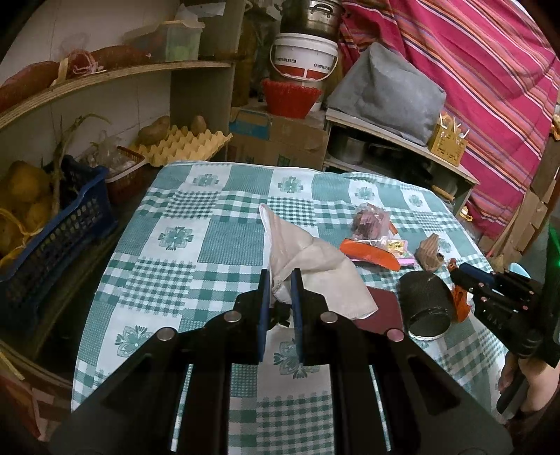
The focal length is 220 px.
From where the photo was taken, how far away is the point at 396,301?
221 mm

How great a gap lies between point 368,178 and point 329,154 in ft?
1.68

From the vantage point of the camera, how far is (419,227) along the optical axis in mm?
371

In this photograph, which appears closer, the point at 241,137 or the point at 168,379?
the point at 168,379

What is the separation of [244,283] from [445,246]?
38.8cm

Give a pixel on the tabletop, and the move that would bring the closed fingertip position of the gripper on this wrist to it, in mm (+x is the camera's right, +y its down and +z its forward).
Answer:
[196, 245], offset (-105, -6, 129)

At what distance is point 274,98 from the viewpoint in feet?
2.23

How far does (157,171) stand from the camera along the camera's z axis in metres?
0.50

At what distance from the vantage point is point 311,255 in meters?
0.14

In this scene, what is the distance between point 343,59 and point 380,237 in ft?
3.50

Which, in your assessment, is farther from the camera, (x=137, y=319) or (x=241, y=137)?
(x=241, y=137)

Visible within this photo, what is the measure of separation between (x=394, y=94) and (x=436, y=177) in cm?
46.2

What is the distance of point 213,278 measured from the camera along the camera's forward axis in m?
0.23

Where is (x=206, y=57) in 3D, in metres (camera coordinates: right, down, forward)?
(-0.241, -0.541, 0.526)

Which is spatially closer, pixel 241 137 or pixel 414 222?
pixel 414 222

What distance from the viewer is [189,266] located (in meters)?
0.23

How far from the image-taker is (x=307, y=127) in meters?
0.66

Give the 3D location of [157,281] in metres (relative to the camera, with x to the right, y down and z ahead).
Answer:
(-0.136, 0.066, 0.208)

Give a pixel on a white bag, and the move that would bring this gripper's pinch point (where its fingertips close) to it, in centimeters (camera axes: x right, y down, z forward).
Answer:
(308,266), offset (1.9, -0.7, 0.6)
